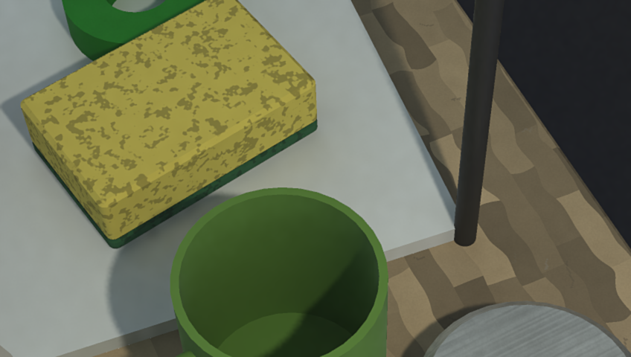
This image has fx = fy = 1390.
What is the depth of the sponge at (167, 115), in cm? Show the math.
Physical size ≈ 10.9 cm
Endpoints: (58, 181), (283, 47)
Size in pixels = sqrt((283 - 58)^2 + (181 - 47)^2) = 262 px
Distance from the camera = focal length * physical size / size in pixels = 1390 * 10.9 / 262 = 57.8 cm
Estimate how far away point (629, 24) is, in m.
1.00
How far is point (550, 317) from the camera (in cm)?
50.8
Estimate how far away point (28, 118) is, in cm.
56.7
